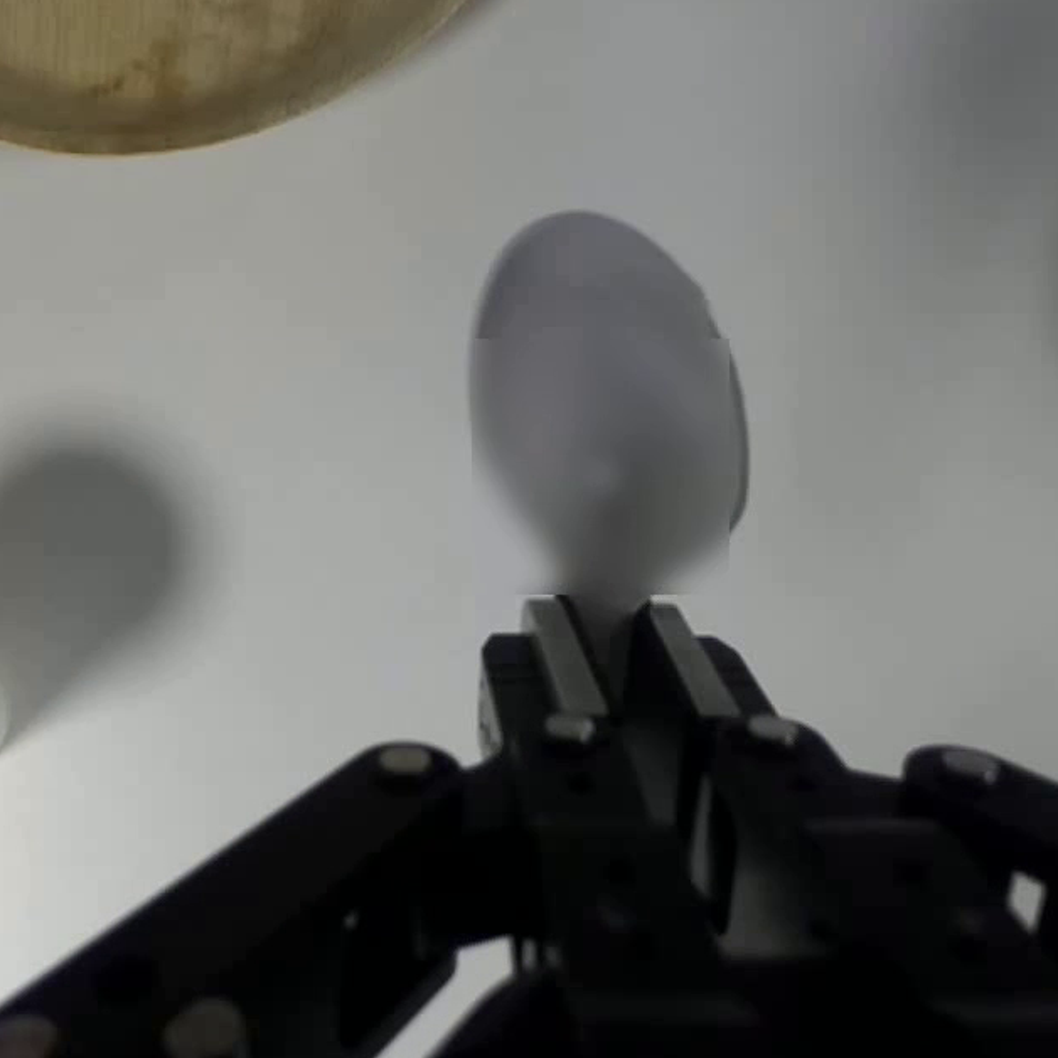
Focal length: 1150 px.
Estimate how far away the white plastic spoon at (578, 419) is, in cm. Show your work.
Physical size: about 4.0 cm
Endpoints: (489, 471), (723, 337)
Size in the image = sqrt((723 - 489)^2 + (471 - 337)^2) = 270 px
Distance from the camera = focal length * physical size / size in the image = 1150 * 4.0 / 270 = 17.0 cm
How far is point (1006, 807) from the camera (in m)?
0.113
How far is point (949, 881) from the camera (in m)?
0.094
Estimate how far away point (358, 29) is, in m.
0.362
